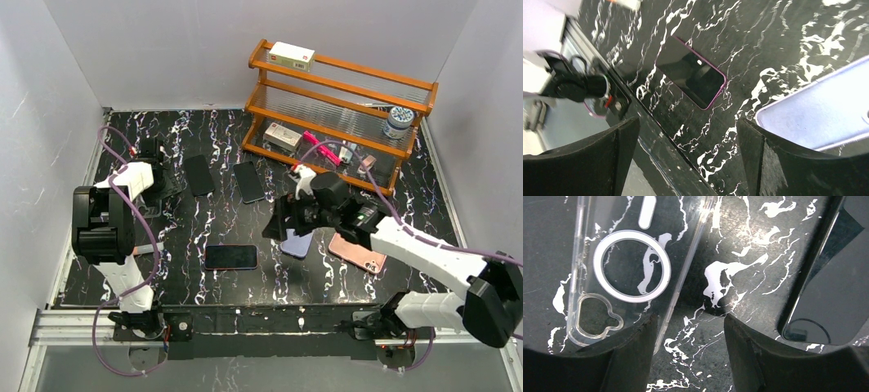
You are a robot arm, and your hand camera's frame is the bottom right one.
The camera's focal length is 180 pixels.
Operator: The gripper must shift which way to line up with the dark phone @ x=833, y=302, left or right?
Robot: right
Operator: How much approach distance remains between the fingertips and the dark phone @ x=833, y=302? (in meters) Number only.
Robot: 0.006
